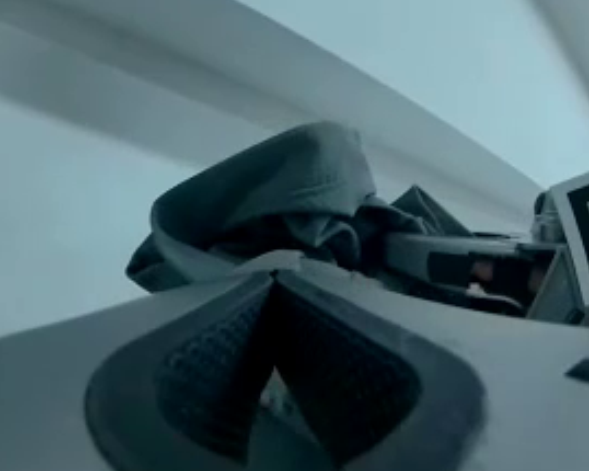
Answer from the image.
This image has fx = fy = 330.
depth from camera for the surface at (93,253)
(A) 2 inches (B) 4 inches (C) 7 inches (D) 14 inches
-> D
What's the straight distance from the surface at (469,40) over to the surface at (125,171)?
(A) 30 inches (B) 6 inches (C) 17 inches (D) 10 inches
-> A
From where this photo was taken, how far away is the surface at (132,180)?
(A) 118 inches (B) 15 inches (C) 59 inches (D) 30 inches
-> B
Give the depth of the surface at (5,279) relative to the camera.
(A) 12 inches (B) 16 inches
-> A
